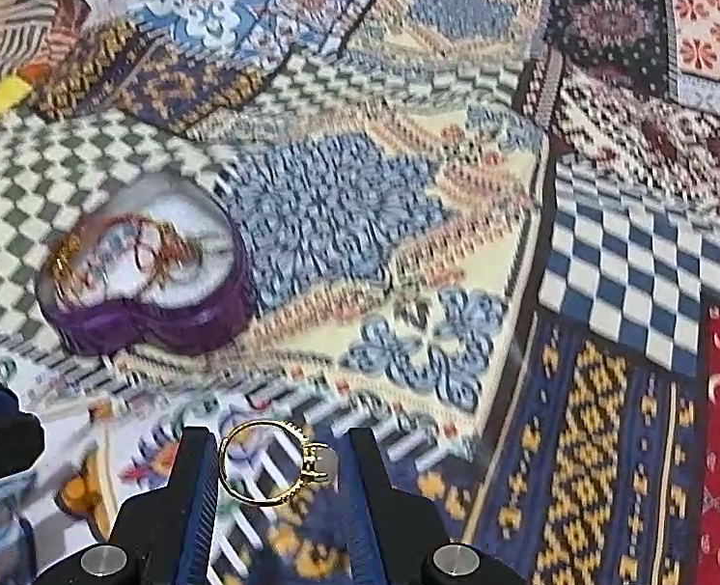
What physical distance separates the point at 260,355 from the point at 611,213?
0.179 m

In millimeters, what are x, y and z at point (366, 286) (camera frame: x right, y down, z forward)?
(3, -3, 255)

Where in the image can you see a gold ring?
[274, 461]

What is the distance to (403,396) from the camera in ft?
0.661

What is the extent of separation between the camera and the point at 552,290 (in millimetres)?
235

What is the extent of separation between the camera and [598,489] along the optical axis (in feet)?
0.615

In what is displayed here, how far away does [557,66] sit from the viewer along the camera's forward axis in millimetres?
415

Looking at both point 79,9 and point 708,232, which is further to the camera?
point 79,9

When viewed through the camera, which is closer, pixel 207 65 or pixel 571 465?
pixel 571 465

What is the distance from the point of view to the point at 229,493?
0.178m

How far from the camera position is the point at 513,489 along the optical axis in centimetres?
18.6

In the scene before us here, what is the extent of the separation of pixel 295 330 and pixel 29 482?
12.0 cm

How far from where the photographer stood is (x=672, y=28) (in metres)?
0.517

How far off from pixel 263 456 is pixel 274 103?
322mm

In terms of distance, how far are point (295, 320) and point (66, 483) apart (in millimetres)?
116

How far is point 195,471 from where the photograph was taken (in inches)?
3.90

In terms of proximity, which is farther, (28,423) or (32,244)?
(32,244)

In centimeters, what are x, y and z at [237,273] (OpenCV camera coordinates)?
(-5.1, -0.8, 24.5)
